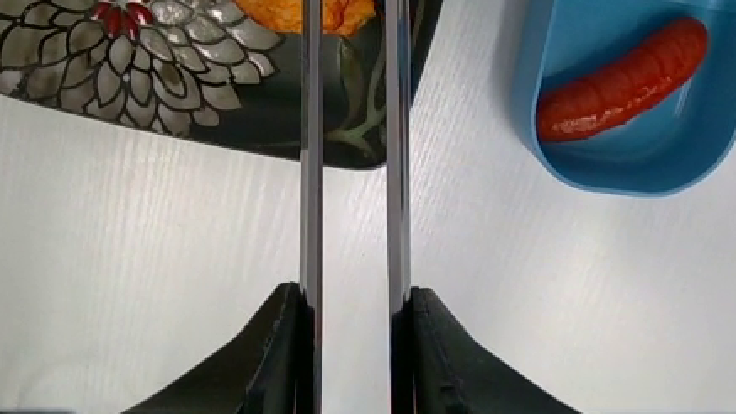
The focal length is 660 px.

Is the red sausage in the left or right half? Right
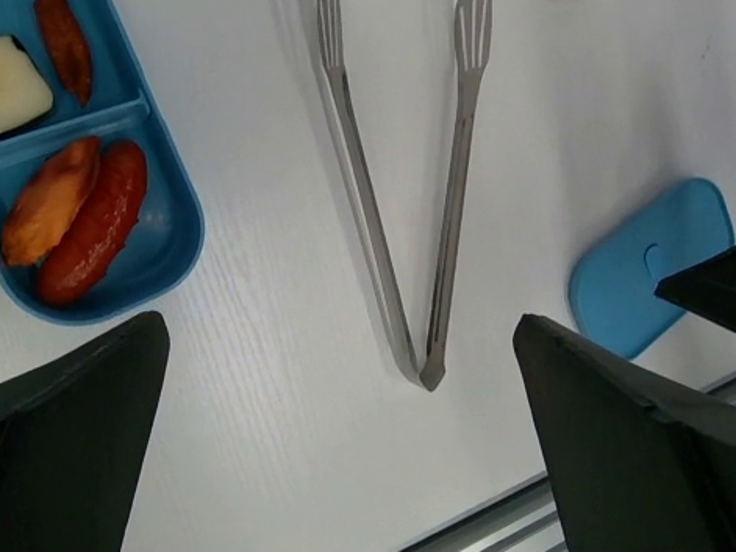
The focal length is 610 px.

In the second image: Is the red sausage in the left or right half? Left
